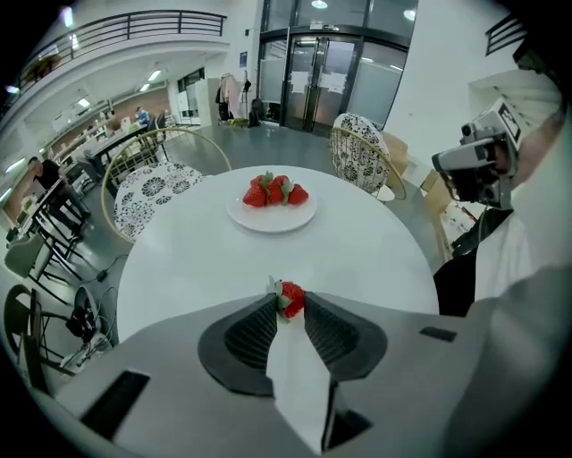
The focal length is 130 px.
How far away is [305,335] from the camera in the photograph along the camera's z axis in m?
0.11

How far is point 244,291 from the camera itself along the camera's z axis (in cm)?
13.5

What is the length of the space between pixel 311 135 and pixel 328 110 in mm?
730

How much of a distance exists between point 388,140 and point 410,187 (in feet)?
3.37

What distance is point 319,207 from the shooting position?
0.756 feet

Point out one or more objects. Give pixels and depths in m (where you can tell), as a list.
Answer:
- strawberry (291,294)
- plate (272,217): 0.195 m

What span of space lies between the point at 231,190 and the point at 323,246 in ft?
0.61

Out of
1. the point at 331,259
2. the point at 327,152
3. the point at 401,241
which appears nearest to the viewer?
the point at 331,259

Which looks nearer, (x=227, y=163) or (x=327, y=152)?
(x=227, y=163)

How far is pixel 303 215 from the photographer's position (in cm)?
20.5

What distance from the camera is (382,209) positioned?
0.25 metres

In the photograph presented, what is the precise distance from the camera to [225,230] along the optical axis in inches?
7.13

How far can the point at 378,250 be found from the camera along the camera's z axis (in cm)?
18.6

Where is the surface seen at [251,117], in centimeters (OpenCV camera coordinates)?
(-97.9, -296.8, 297.8)

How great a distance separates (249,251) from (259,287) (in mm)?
47

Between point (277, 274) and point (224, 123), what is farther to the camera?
point (224, 123)

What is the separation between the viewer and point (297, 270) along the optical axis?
0.514ft

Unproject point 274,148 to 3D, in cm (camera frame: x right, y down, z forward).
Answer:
(-23.4, -140.7, 220.2)
